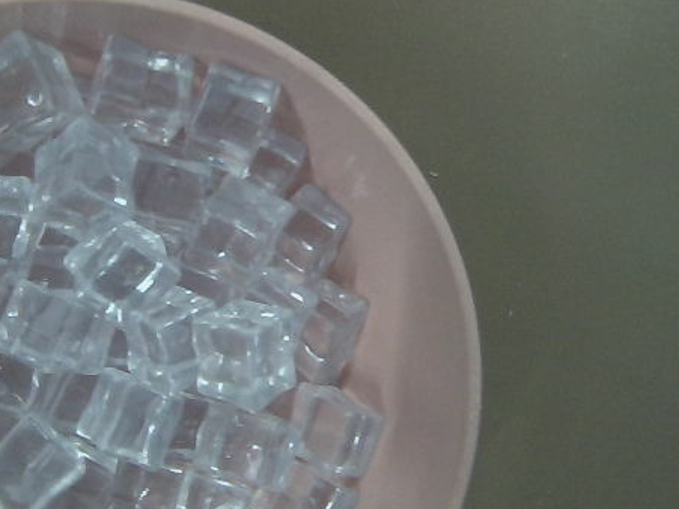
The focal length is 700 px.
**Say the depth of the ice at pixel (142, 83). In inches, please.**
Roughly 7.3 inches from the viewpoint.

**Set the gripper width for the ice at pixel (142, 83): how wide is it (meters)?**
roughly 0.025 meters

